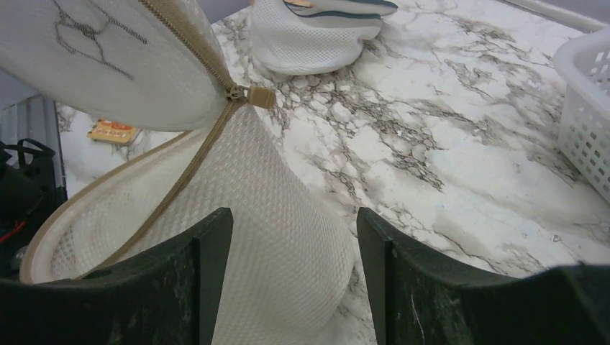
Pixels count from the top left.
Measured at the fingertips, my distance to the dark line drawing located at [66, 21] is 11.6 centimetres.
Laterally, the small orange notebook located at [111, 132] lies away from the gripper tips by 28.5 centimetres left.
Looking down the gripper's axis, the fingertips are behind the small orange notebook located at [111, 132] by 26.8 centimetres.
